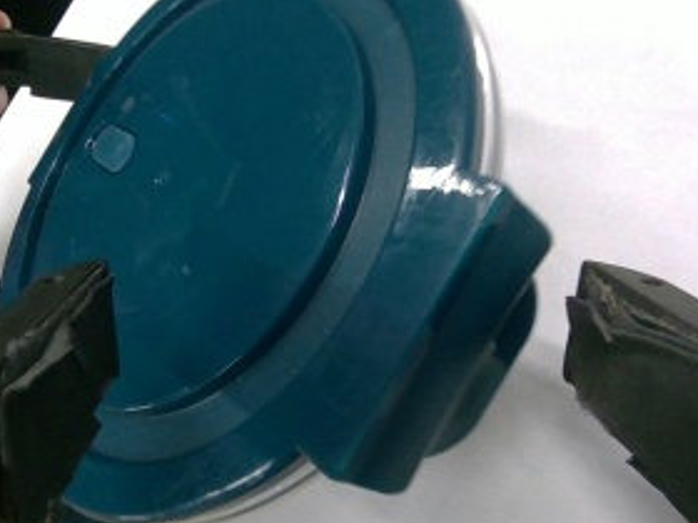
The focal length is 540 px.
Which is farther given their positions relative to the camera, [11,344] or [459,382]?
[459,382]

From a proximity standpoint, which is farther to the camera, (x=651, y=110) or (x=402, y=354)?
(x=651, y=110)

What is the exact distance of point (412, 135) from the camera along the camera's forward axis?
94 millimetres

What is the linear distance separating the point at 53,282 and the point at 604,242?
0.124 m

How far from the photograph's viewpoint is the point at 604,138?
149mm

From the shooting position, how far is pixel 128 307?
0.119 meters

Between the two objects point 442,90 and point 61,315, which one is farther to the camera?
point 442,90

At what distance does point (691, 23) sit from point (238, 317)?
5.43 inches

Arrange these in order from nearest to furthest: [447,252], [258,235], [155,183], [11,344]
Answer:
[11,344] → [447,252] → [258,235] → [155,183]

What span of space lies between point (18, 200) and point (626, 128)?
0.326 m

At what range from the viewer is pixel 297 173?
0.104 m

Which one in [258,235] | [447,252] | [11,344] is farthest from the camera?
[258,235]

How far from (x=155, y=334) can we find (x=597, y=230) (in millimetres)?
109

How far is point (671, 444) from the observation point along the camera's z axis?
0.243ft

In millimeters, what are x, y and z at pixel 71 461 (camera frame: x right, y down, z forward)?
(-38, 28, 71)

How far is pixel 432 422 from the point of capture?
0.087 metres

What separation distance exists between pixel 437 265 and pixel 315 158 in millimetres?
34

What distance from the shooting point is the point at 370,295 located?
0.089m

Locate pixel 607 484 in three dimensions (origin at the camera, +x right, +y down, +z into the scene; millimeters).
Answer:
(55, 48, 123)

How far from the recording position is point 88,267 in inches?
3.31

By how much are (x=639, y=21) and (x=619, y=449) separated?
11.3 cm

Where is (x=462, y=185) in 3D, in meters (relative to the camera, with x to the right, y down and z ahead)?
(0.017, -0.012, 0.086)

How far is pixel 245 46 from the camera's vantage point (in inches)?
4.99
